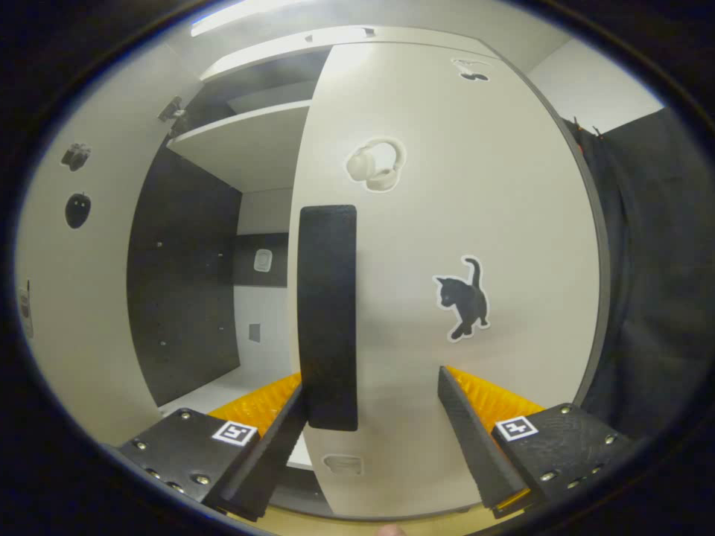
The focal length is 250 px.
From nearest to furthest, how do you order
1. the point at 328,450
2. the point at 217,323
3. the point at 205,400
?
the point at 328,450 < the point at 205,400 < the point at 217,323

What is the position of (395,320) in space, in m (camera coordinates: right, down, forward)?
(0.022, 0.036, 0.138)

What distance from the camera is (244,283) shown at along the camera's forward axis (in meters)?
0.454

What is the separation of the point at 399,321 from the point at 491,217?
0.099 metres

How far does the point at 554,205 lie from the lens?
0.133m

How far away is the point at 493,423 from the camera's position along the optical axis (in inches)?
2.62

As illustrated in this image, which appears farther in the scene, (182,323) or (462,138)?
(182,323)

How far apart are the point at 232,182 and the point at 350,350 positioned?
0.454 meters

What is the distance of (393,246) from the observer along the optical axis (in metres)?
0.141

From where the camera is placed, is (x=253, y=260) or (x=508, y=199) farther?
(x=253, y=260)

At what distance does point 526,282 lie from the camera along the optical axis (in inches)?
5.22

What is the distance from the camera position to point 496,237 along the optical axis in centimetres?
13.7

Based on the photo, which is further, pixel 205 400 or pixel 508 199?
pixel 205 400

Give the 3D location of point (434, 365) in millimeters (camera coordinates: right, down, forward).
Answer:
(48, 71, 134)

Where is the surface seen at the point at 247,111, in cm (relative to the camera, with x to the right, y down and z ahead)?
(-23.7, -37.1, 35.3)

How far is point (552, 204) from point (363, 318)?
0.572 feet

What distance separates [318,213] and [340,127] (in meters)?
0.096

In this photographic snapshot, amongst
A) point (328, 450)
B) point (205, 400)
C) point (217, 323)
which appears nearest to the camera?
point (328, 450)

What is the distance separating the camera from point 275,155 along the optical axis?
0.331 meters

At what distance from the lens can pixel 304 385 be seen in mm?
113

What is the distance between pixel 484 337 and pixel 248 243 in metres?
0.466

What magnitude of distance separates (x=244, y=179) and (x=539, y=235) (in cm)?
47.5

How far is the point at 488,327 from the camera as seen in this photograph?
0.436ft
